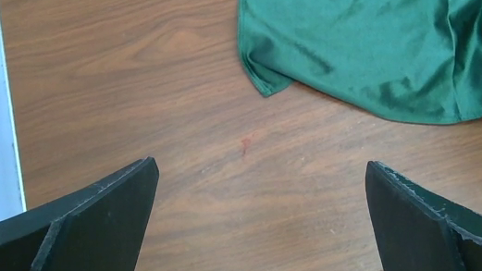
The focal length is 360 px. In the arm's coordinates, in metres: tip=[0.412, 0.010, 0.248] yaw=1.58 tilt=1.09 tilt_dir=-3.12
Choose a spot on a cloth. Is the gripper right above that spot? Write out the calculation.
Cloth: pixel (414, 6)
Going straight down, the gripper lands at: (275, 187)
Offset right in the picture ≈ 0.161 m
Offset up in the picture ≈ 0.202 m
Picture right, in the arm's axes = (cos(yaw), sin(yaw)) = (cos(1.58), sin(1.58)) = (-0.009, 1.000)
Picture up, in the arm's axes = (-sin(yaw), cos(yaw)) = (-1.000, -0.009)
Move = offset right × picture right + offset up × picture up = 0.161 × (-0.009, 1.000) + 0.202 × (-1.000, -0.009) = (-0.203, 0.159) m
Target = tip + move = (0.412, 0.010) + (-0.203, 0.159) = (0.209, 0.169) m
Length of the move = √((-0.203)² + 0.159²) = 0.258 m
Lined up (within 0.02 m)? 0.258 ≥ 0.02, so no
